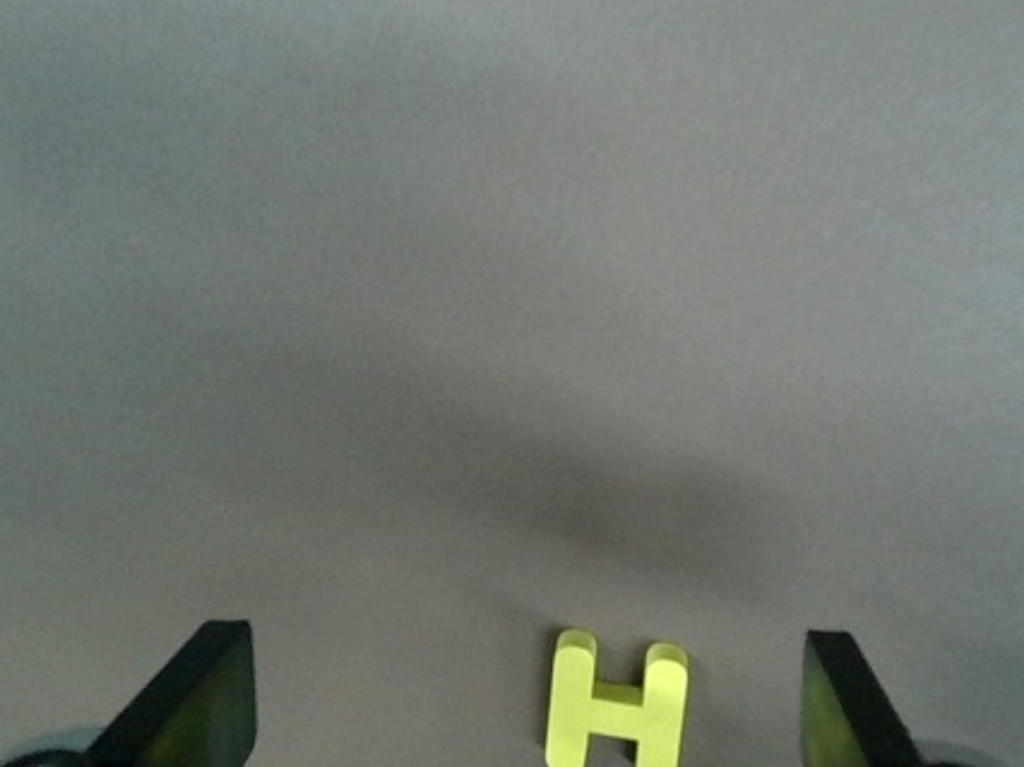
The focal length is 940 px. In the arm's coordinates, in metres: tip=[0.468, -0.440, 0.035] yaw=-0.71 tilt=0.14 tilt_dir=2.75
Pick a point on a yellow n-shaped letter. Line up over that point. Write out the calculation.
Yellow n-shaped letter: pixel (590, 708)
Going straight down, the gripper lands at: (567, 578)
Gap right in the image ≈ 0.005 m
Gap up in the image ≈ -0.026 m
Image right, in the arm's axes = (cos(yaw), sin(yaw)) = (cos(-0.71), sin(-0.71)) = (0.758, -0.652)
Image up, in the arm's axes = (-sin(yaw), cos(yaw)) = (0.652, 0.758)
Move = gap right · image right + gap up · image up = 0.005 · (0.758, -0.652) + (-0.026) · (0.652, 0.758) = (-0.013, -0.023) m
New position = tip + move = (0.468, -0.440) + (-0.013, -0.023) = (0.455, -0.463) m
Length of the move = √((-0.013)² + (-0.023)²) = 0.026 m
Already lined up (within 0.02 m)? 0.026 ≥ 0.02, so no
